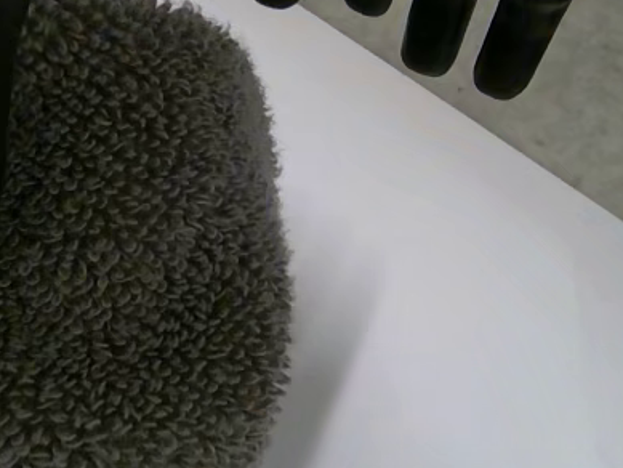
Q1. camera to the surface at x=393, y=372 distance pls
(A) 0.395 m
(B) 0.173 m
(C) 0.115 m
(D) 0.262 m
A1. D

Q2. Could you estimate how far the surface at x=364, y=55 is from the camera?
(A) 0.349 m
(B) 1.130 m
(C) 2.034 m
(D) 0.628 m
A2. D

Q3. What is the distance between the camera and the surface at x=487, y=446?
(A) 0.056 m
(B) 0.561 m
(C) 0.120 m
(D) 0.260 m
A3. D

Q4. What distance is the surface at x=577, y=58 from the camera at?
(A) 0.608 m
(B) 0.963 m
(C) 0.383 m
A4. A

Q5. Compute the norm of the vector from the surface at x=428, y=103 to the surface at x=577, y=58.
(A) 0.067 m
(B) 0.145 m
A5. B

Q6. is the surface at x=428, y=103 closer than 0.35 m to the camera
(A) No
(B) Yes
A6. A

Q7. Tell me the distance from the viewpoint to the surface at x=311, y=31.
(A) 0.894 m
(B) 0.601 m
(C) 1.332 m
(D) 0.403 m
A7. B

Q8. Along the viewing direction, how far away is the surface at x=572, y=28?
(A) 0.597 m
(B) 0.917 m
A8. A

